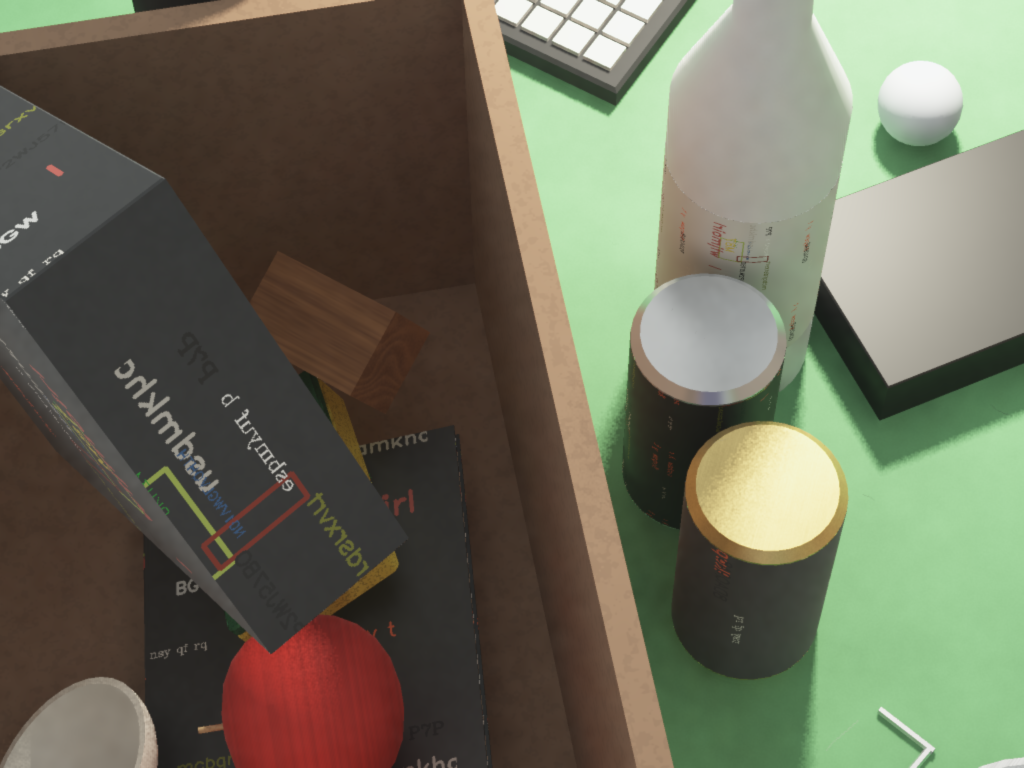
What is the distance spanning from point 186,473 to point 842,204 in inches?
17.85

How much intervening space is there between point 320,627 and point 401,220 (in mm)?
235

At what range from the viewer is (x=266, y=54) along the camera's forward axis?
0.92 meters

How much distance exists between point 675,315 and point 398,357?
0.403 feet

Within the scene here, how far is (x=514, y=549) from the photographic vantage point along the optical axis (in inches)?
39.97

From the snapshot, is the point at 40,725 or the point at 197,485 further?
the point at 40,725

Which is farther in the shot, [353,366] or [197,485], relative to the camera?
[353,366]

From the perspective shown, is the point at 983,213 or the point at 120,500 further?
the point at 983,213

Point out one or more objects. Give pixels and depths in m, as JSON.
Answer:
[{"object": "box", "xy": [172, 383], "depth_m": 0.721}, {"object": "ball", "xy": [920, 103], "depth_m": 1.102}]

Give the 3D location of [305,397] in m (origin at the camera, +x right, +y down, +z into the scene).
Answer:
(-0.070, 0.005, 0.747)

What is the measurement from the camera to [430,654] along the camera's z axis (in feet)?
3.08

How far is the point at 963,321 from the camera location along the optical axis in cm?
104.3

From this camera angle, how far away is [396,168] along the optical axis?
39.42 inches

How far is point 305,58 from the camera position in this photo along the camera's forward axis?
92.6 cm

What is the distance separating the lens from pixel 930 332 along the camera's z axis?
1.04 meters

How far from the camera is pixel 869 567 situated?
1012mm

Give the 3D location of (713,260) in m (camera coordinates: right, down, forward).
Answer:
(0.087, -0.053, 0.959)

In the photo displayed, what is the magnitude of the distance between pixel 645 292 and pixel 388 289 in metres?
0.13
